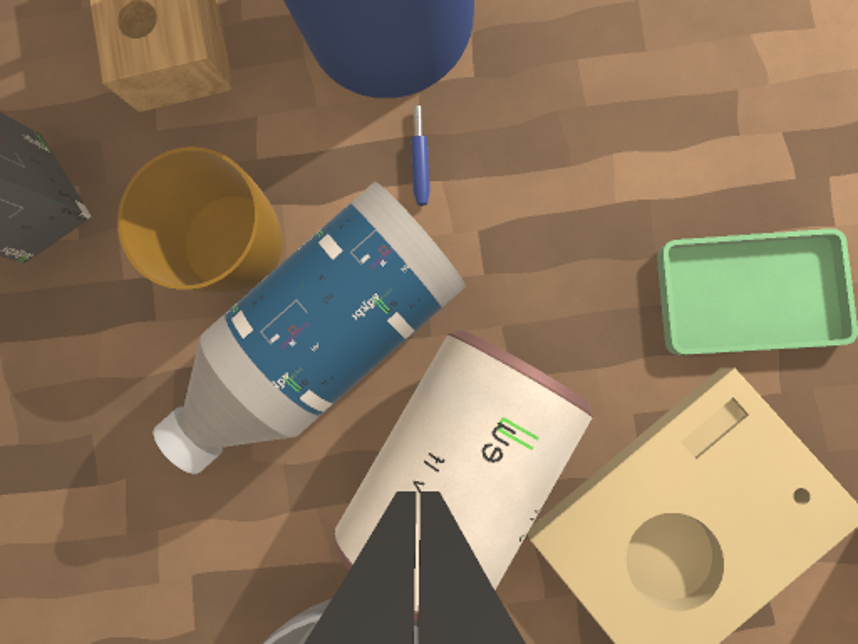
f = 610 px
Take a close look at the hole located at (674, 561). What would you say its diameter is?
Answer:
44 millimeters
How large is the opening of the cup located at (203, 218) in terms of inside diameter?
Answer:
62 millimeters
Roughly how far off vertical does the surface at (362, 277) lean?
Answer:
82°
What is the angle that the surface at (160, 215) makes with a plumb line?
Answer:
6°
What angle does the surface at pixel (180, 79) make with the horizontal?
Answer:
90°
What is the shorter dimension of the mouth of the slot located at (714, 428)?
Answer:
11 millimeters
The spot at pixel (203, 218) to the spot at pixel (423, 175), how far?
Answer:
121 millimeters
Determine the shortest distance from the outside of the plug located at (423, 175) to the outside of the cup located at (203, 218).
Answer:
72 millimeters
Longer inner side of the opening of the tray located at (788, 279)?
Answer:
83 millimeters
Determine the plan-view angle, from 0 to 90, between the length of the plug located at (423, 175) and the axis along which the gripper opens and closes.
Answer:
86°
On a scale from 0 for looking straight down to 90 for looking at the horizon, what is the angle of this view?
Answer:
7°
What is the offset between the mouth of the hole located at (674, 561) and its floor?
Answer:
14 millimeters
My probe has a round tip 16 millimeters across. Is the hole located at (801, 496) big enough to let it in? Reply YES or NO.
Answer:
NO
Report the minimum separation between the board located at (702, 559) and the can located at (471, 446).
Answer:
11 millimeters
